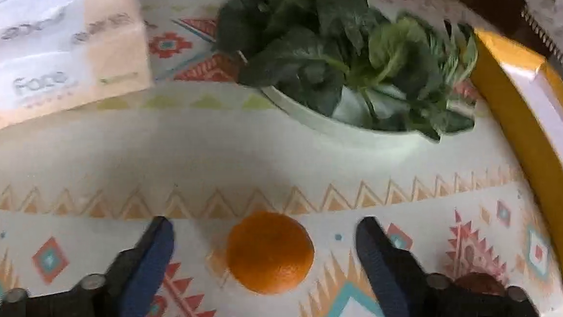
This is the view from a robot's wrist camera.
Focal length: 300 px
1. In this image, is the orange at (269,252) narrower than 7 cm?
Yes.
2. what's the real distance the tablecloth at (179,154) to the orange at (269,252)
I need it in centimetres.
7.9 cm.
3. Give me the range from the camera to the tablecloth at (179,154). I need it in centimetres.
15.7 cm.
